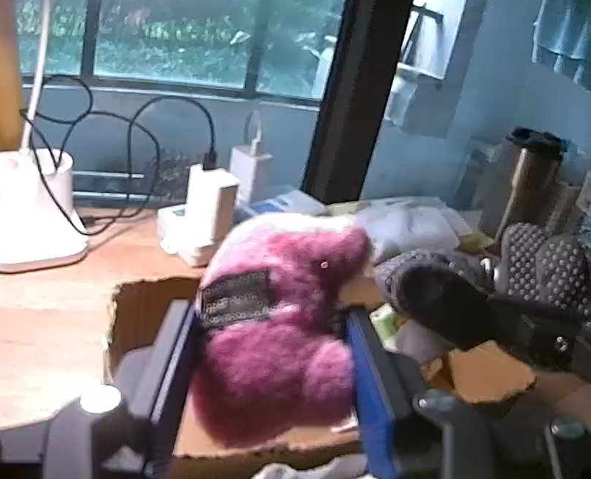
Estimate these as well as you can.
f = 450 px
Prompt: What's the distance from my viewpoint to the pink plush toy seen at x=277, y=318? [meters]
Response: ~0.112 meters.

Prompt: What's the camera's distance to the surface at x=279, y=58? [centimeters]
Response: ~57.7 centimeters.

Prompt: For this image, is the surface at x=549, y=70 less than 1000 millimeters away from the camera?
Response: No.

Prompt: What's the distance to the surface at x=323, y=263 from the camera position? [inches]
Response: ~4.9 inches.

